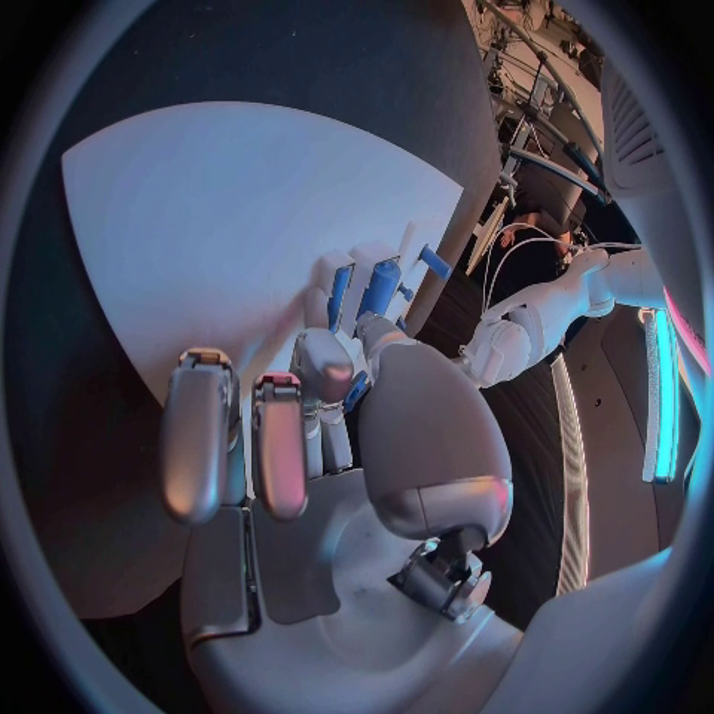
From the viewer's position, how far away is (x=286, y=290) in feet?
0.38

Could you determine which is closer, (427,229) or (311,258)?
(311,258)

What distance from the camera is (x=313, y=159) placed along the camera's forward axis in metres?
0.08

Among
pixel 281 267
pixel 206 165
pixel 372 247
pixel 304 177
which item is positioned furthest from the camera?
pixel 372 247

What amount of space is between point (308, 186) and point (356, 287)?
74 mm

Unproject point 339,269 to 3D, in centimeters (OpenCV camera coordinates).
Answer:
(-0.7, -4.5, 12.6)

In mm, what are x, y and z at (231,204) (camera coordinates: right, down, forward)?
(-48, -49, 64)

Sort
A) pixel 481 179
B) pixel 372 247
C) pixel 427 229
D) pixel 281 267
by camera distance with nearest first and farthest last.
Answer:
pixel 281 267
pixel 372 247
pixel 427 229
pixel 481 179

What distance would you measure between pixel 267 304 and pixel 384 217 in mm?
110

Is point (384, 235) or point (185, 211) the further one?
point (384, 235)

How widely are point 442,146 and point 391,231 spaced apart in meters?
0.10

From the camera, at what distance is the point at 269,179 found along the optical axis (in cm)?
7.0

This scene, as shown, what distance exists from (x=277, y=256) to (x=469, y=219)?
526mm

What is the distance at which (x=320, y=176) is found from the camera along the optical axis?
0.09 m

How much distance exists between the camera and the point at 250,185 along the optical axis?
0.214 feet

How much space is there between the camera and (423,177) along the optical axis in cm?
15.7

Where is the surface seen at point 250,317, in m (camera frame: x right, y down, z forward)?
(-0.057, -0.017, 0.104)

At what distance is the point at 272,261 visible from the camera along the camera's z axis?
0.315ft

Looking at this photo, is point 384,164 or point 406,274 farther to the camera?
point 406,274

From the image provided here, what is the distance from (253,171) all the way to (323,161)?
3.8cm

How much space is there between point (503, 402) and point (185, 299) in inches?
68.26

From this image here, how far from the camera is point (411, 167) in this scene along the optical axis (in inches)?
5.36

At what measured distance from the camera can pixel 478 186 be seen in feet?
1.06
